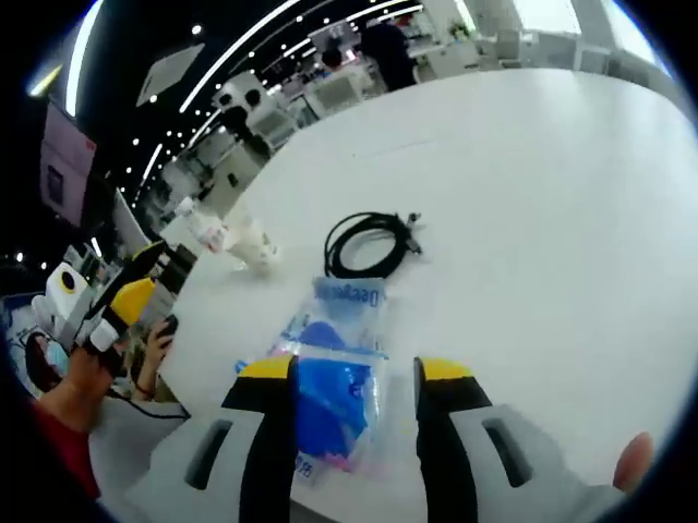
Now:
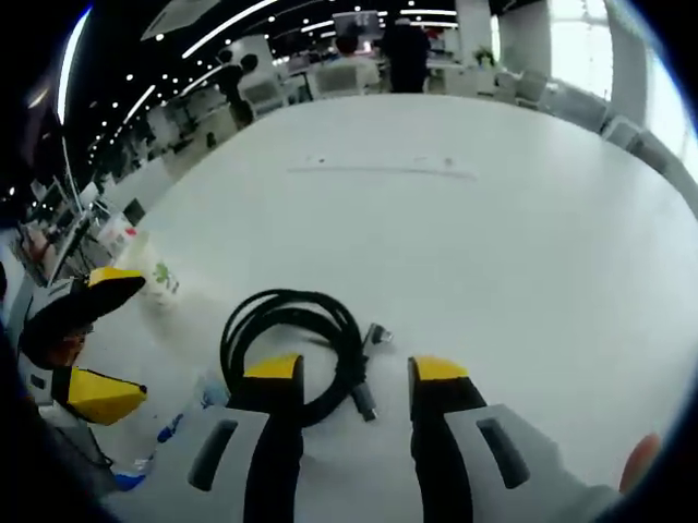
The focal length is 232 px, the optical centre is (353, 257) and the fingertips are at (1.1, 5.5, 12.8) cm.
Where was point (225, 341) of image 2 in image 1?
[327, 251]
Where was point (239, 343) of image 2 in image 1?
[335, 250]
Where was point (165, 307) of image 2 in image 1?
[268, 266]
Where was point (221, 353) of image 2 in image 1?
[324, 262]
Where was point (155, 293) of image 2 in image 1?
[261, 254]
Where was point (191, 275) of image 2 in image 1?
[283, 243]
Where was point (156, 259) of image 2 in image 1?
[261, 232]
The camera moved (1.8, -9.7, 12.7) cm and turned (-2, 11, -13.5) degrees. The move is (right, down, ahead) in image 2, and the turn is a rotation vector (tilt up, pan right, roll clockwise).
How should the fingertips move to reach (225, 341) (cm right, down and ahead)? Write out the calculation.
Same point in image 1: (327, 251)
Lens distortion: too large to triangulate
Depth ~ 16.2 cm
Right of the camera ~ -10.7 cm
Down from the camera ~ 7.0 cm
Offset = (right, down, depth) - fingertips = (-10.7, 7.0, 16.2) - (1.1, 5.5, 12.8) = (-11.8, 1.5, 3.4) cm
Would the fingertips close on that exact spot? no
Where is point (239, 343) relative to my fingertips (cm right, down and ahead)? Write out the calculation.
Same point in image 1: (335, 250)
Lens distortion: too large to triangulate
Depth ~ 15.3 cm
Right of the camera ~ -8.7 cm
Down from the camera ~ 6.6 cm
Offset = (right, down, depth) - fingertips = (-8.7, 6.6, 15.3) - (1.1, 5.5, 12.8) = (-9.8, 1.1, 2.5) cm
Would the fingertips close on that exact spot? no
